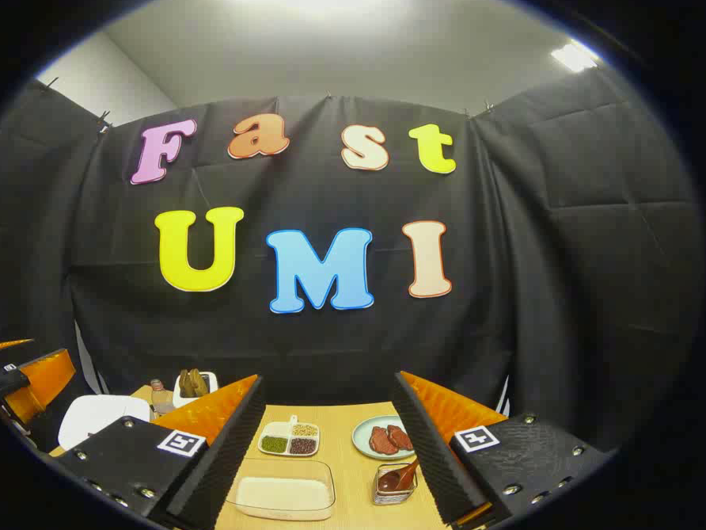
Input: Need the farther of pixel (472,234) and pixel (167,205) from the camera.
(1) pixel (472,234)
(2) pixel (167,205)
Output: 1
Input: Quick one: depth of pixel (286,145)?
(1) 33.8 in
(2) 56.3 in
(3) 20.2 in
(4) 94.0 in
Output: 1
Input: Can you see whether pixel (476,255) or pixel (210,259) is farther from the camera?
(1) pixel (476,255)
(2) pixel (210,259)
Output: 1
